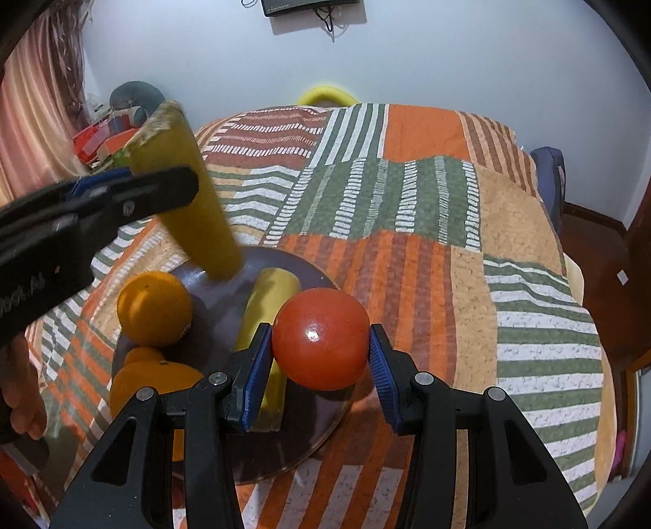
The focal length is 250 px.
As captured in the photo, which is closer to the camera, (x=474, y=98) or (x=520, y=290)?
(x=520, y=290)

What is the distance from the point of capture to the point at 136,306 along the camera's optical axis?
5.45 inches

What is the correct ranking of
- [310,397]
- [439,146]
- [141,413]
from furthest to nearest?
1. [439,146]
2. [310,397]
3. [141,413]

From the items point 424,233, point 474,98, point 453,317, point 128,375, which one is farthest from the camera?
point 474,98

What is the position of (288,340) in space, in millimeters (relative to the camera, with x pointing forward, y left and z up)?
(101, 16, -32)

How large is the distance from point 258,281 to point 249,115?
0.412 m

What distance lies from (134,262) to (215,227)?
207 millimetres

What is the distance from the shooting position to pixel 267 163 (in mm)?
333

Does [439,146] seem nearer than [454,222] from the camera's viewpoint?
No

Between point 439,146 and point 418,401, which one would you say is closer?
point 418,401

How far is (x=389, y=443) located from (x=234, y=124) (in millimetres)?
505

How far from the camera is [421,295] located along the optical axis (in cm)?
18.1

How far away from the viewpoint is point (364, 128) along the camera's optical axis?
13.56 inches

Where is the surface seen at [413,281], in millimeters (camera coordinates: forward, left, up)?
(188, -68, -13)

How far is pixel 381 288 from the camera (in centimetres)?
18.3

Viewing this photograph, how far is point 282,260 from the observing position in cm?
21.1

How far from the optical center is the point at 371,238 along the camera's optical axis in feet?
0.715

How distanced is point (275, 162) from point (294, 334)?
0.290 meters

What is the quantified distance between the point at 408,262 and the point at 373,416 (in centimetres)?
12.1

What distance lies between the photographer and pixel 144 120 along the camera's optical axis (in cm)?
99.9

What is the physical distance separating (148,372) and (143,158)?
0.103m

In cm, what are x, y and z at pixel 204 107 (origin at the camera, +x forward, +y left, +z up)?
(108.1, 66.3, 87.9)

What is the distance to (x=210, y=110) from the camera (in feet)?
3.613
